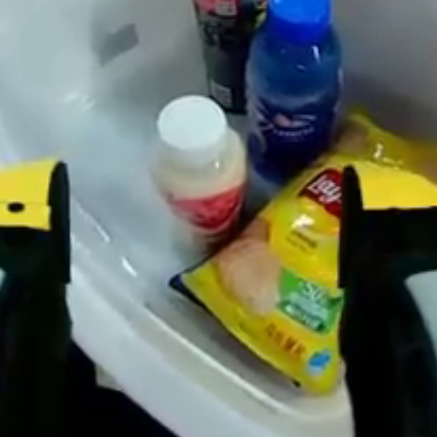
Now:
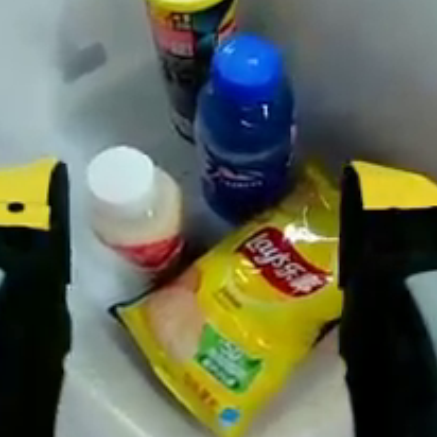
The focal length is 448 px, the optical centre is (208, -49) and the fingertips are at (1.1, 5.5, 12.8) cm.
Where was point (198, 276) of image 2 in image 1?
[265, 225]
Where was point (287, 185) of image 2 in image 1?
[336, 132]
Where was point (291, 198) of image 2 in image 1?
[344, 141]
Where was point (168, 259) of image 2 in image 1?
[231, 215]
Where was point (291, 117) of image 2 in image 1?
[338, 60]
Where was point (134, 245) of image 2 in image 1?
[202, 197]
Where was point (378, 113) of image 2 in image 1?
[411, 56]
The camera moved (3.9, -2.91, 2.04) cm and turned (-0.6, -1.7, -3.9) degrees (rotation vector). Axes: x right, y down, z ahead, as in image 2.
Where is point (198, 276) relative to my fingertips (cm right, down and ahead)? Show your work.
Same point in image 1: (265, 225)
Lens distortion: too large to triangulate
Depth by eye: about 22.9 cm
Right of the camera: about -0.6 cm
Down from the camera: about 20.6 cm
Offset = (right, down, depth) - fingertips = (-0.6, 20.6, 22.9) - (1.1, 5.5, 12.8) = (-1.7, 15.1, 10.1) cm
Between the fingers? no
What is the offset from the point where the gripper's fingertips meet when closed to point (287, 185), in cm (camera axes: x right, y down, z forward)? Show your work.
Same point in image 1: (336, 132)
Lens distortion: large, but it mostly cancels out here
Corrected for the turn = (336, 132) rotated by (0.6, 1.7, 3.9) degrees = (337, 137)
Shift in x = 337 - 287 = 50 px
Pixels from centre = 337 - 208 = 129 px
Depth = (focal length * move right - pixels from centre * move ahead) / shift = (448 * 3.9 - 129 * 2.04) / 50 = (1747.2 - 263.16) / 50 = 1484.04 / 50 = 29.7 cm
Right of the camera: about 5.9 cm
Down from the camera: about 17.4 cm
Offset = (right, down, depth) - fingertips = (5.9, 17.4, 29.7) - (1.1, 5.5, 12.8) = (4.8, 11.9, 16.9) cm
Between the fingers? no
